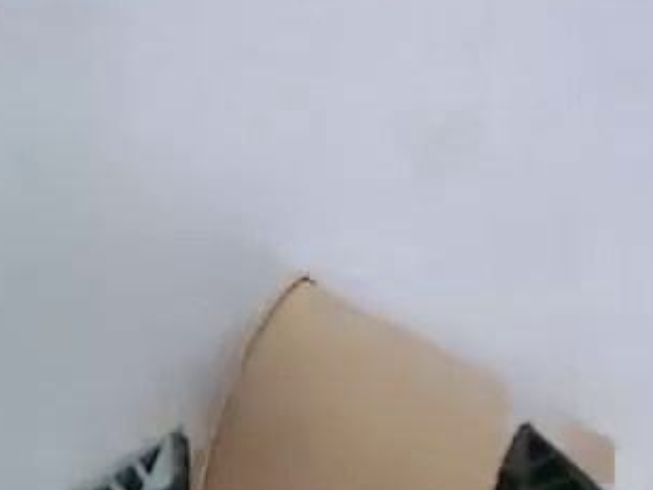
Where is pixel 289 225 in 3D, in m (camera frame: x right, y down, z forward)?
(-0.012, -0.006, 0.311)

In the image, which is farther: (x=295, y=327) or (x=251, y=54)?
(x=251, y=54)

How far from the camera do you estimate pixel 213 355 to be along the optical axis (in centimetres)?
29.7

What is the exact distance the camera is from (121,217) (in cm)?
32.3

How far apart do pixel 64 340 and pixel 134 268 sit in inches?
1.30

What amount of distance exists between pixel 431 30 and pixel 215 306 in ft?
0.389

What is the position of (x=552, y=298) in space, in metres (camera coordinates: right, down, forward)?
(0.065, 0.016, 0.285)

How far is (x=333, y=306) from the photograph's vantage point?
240 mm

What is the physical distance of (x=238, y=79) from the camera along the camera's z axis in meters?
0.337

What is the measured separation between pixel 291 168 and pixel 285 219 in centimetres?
1.9

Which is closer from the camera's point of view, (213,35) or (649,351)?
(649,351)

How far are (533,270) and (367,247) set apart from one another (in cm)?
5.0

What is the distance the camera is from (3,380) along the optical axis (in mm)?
307

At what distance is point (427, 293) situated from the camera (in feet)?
0.959

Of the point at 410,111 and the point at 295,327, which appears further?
the point at 410,111

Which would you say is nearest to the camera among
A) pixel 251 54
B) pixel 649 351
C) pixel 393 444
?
pixel 393 444

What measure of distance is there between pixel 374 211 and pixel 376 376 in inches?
3.73

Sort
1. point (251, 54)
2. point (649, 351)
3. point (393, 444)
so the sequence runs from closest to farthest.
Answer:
point (393, 444) < point (649, 351) < point (251, 54)

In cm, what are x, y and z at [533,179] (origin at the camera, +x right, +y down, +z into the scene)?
(6.3, -2.0, 30.1)

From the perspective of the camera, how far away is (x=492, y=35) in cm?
32.5

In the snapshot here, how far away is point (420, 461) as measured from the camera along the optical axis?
213 millimetres

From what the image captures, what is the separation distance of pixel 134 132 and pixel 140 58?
31 mm

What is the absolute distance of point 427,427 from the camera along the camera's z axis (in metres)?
0.216
